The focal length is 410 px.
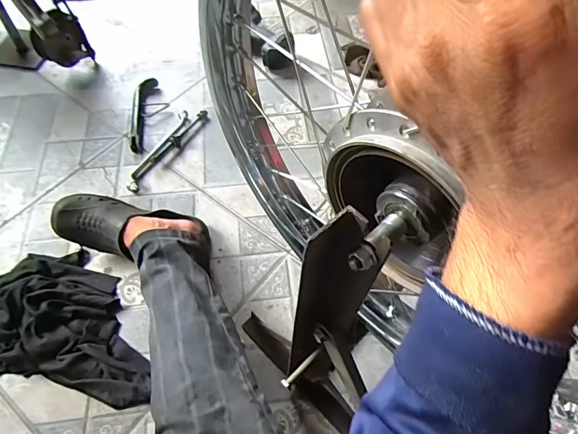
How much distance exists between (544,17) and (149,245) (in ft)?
2.242

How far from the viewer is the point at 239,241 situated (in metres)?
0.830

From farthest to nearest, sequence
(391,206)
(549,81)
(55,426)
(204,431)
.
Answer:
(55,426)
(204,431)
(391,206)
(549,81)

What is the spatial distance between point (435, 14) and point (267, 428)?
50.3 cm

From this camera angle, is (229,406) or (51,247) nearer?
(229,406)

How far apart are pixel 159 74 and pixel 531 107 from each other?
1125 millimetres

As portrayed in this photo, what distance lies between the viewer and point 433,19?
123 mm

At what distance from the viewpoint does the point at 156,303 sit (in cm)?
63.7

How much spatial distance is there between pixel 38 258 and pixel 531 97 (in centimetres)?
86.7

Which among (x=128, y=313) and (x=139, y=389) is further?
(x=128, y=313)

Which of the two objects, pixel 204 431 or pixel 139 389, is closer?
pixel 204 431

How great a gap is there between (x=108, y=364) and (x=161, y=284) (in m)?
0.168

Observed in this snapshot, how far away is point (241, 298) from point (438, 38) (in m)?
0.688

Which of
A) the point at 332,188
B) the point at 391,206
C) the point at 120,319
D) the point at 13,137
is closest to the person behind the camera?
the point at 391,206

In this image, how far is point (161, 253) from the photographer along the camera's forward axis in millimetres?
688

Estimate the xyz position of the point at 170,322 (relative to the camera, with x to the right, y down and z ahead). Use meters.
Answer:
(-0.176, 0.157, 0.604)

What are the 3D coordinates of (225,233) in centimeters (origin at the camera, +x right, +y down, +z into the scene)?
(-13.2, 3.3, 84.0)

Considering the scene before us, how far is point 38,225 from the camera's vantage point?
84.2 cm

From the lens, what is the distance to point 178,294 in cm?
64.2

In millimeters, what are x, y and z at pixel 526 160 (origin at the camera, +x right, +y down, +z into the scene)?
(74, -18, 128)

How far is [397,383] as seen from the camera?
181mm

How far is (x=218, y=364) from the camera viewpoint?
557 mm

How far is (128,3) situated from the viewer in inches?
49.09
